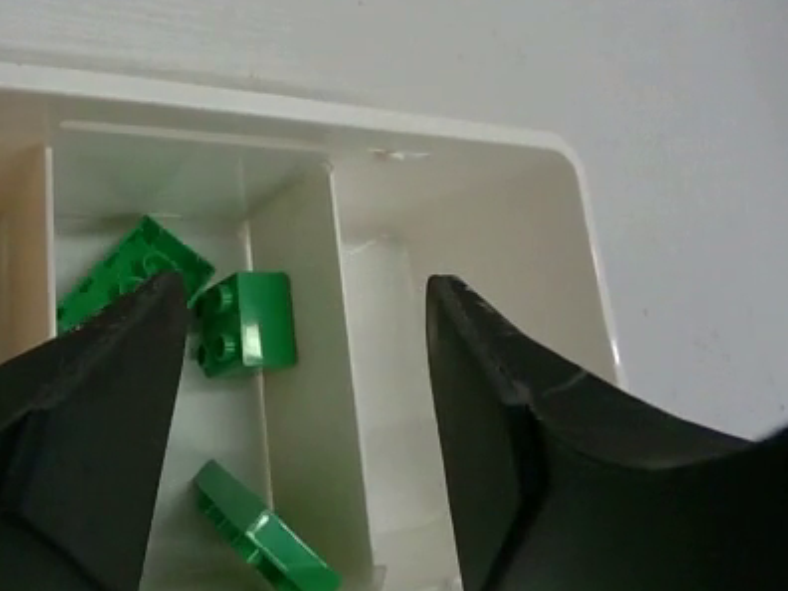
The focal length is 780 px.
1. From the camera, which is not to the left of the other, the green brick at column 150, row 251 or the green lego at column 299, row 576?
The green lego.
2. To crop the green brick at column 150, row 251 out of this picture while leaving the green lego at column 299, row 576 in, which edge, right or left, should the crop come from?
Left.
